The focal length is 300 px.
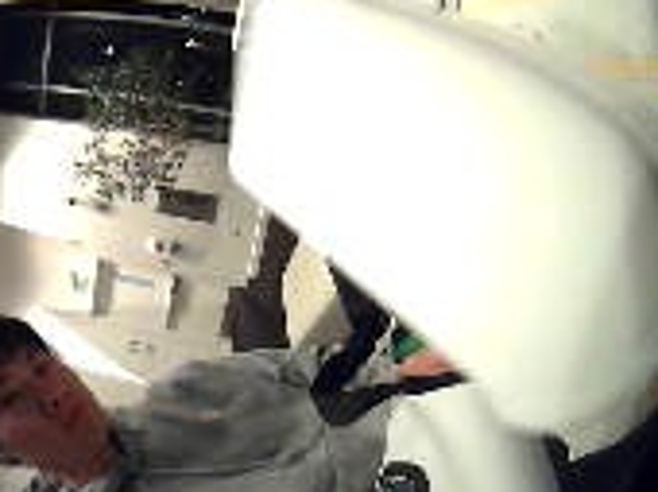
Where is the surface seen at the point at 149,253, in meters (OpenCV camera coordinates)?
(-1.956, 0.150, 2.951)

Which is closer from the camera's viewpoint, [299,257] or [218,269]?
[299,257]

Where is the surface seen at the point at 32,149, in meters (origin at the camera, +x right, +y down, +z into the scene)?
(-3.336, -1.029, 2.164)

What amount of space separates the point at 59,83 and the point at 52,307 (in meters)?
3.219

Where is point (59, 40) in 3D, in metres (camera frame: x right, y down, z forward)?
(-3.309, -2.686, 2.177)

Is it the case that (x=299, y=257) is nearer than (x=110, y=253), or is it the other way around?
(x=299, y=257)

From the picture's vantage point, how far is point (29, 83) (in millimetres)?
2189

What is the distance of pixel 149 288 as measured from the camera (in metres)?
3.359

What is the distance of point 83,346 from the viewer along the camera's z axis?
2782 mm

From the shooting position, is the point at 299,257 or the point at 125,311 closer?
the point at 299,257

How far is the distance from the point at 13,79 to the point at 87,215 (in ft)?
8.250

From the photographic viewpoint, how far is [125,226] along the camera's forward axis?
2.755 m

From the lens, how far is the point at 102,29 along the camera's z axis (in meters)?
2.375

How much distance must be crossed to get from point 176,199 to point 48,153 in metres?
1.728

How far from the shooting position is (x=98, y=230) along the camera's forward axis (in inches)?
105.40

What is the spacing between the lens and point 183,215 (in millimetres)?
2877

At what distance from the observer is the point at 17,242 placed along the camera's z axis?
8.242ft

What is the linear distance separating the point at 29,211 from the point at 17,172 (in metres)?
0.529

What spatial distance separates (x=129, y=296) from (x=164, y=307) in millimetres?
521

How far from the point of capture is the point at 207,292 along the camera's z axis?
358.3 cm

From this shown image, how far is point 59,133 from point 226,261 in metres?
2.495
